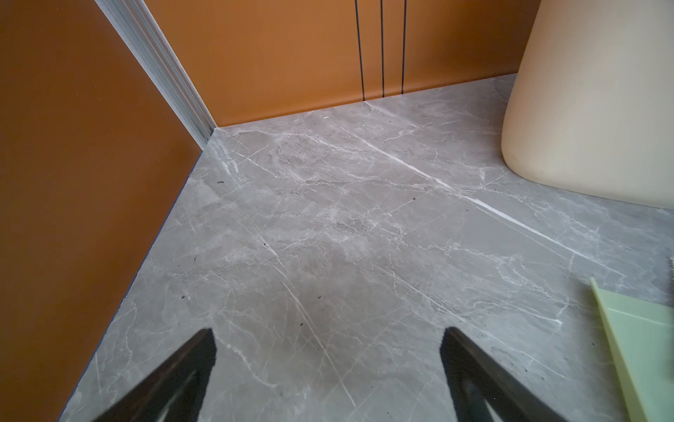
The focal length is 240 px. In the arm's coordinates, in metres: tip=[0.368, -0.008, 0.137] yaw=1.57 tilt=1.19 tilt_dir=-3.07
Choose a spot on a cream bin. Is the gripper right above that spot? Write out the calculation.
Cream bin: pixel (583, 109)
Spot straight below the gripper: (357, 385)
Error right in the image ~ 0.204 m
Error up in the image ~ 0.152 m
Image right, in the arm's axes = (cos(yaw), sin(yaw)) = (cos(1.57), sin(1.57)) = (0.001, 1.000)
Image up, in the arm's axes = (-sin(yaw), cos(yaw)) = (-1.000, 0.001)
Move = error right * image right + error up * image up = 0.204 * (0.001, 1.000) + 0.152 * (-1.000, 0.001) = (-0.152, 0.204) m
Goal = tip + move = (0.368, -0.008) + (-0.152, 0.204) = (0.216, 0.196) m
Distance to move = sqrt((-0.152)**2 + 0.204**2) = 0.254 m
Lined up (within 0.02 m)? 0.254 >= 0.02, so no
